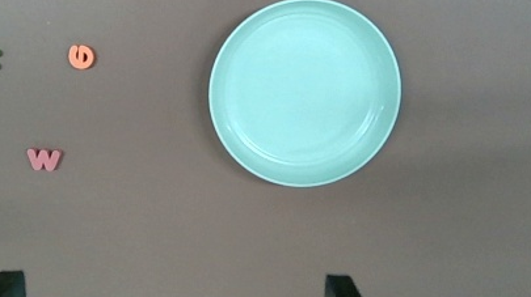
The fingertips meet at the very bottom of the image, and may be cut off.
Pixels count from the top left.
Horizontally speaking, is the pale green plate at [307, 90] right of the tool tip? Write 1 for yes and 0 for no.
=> 1
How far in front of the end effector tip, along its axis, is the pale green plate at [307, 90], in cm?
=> 38.2 centimeters
